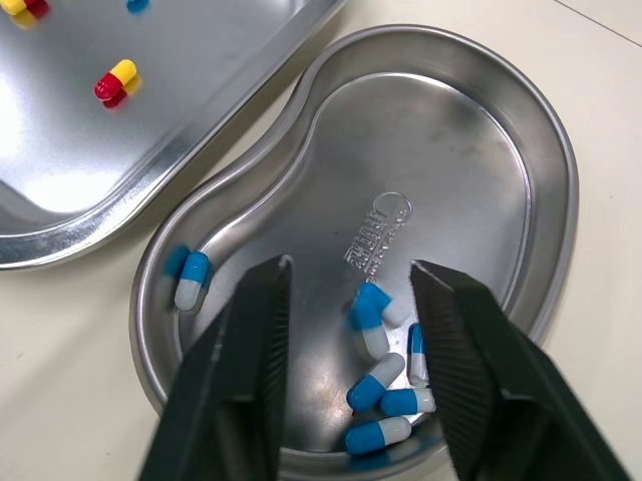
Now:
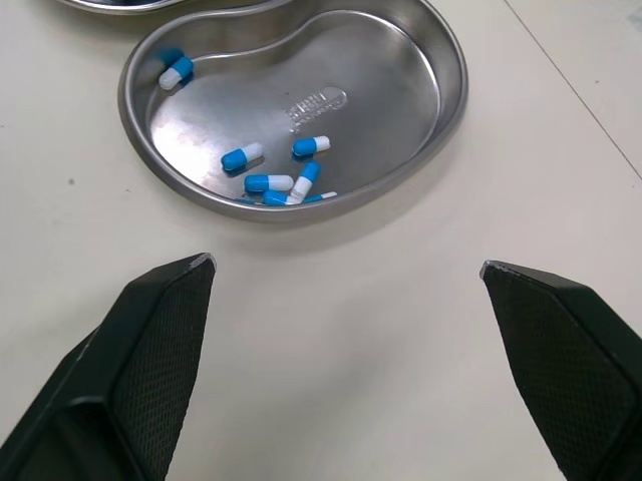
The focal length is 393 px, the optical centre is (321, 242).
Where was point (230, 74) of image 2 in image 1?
[255, 241]
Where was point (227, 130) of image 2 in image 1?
hidden
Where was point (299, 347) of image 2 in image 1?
out of view
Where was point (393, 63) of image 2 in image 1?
[441, 127]
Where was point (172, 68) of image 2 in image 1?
[184, 279]
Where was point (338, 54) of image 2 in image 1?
[370, 145]
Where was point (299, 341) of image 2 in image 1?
out of view
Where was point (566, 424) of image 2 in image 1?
on the gripper
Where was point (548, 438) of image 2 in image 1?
on the gripper
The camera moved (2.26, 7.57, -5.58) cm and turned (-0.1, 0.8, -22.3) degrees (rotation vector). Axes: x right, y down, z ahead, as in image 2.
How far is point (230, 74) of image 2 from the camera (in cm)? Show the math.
In image 1: (255, 241)
Lens distortion: small
With the camera's turn undone = (255, 241) rotated by (0.1, -0.8, 22.3) degrees = (255, 214)
Parallax in y = 214 - 74 = 140 px
Pixels from centre = 214 - 242 = -28 px
Depth = (focal length × move down - pixels from centre × move ahead) / parallax = (393 × 7.57 - (-28) × (-5.58)) / 140 = (2975.01 - 156.24) / 140 = 2818.77 / 140 = 20.1 cm
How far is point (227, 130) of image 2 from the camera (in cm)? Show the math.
In image 1: hidden, so can't triangulate
Estimated depth ≈ 18.9 cm
